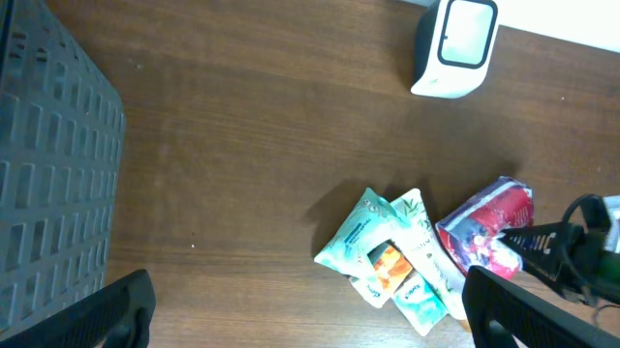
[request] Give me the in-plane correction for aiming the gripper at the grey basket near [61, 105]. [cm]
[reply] Left 17.7 centimetres and up 1.9 centimetres
